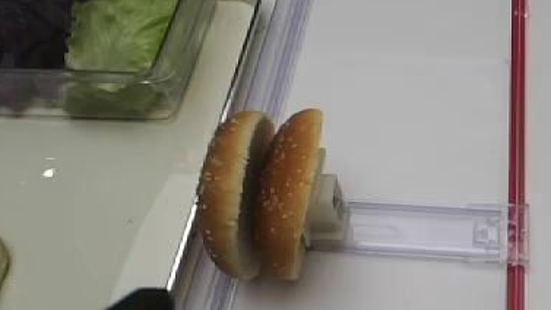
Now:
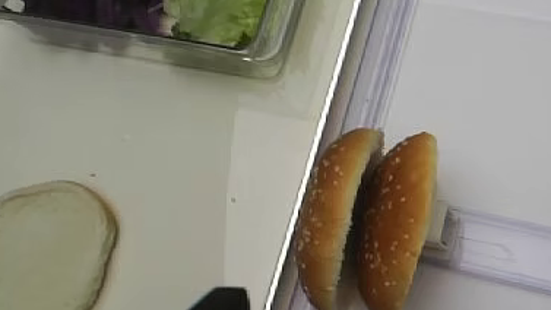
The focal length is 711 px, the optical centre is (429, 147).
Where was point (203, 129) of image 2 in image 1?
[100, 166]
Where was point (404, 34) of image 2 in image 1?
[288, 77]
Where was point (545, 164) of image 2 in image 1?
[420, 159]
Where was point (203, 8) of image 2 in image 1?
[103, 60]
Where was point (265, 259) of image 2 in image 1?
[163, 266]
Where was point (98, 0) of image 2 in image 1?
[2, 62]
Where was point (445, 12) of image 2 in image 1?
[322, 59]
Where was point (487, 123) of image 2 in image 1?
[366, 135]
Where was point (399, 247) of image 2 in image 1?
[293, 181]
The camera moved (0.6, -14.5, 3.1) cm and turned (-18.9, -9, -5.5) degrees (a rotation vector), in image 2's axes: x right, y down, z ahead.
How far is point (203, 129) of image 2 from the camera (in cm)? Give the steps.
In image 1: (100, 166)
Lens distortion: small
Corrected for the turn = (100, 166) rotated by (18.9, 9, 5.5) degrees = (226, -96)
Disparity in y = -96 - 129 = -225 px
Pixels from centre = -96 - 147 = -243 px
Depth = (focal length * move down - pixels from centre * move ahead) / disparity = (711 * (-14.5) - (-243) * 3.1) / (-225) = (-10309.5 - (-753.3)) / (-225) = -9556.2 / (-225) = 42.5 cm
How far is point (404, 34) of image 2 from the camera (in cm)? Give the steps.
In image 1: (288, 77)
Lens distortion: small
Corrected for the turn = (288, 77) rotated by (18.9, 9, 5.5) degrees = (414, -183)
Disparity in y = -183 - 34 = -217 px
Pixels from centre = -183 - 147 = -330 px
Depth = (focal length * move down - pixels from centre * move ahead) / disparity = (711 * (-14.5) - (-330) * 3.1) / (-217) = (-10309.5 - (-1023)) / (-217) = -9286.5 / (-217) = 42.8 cm
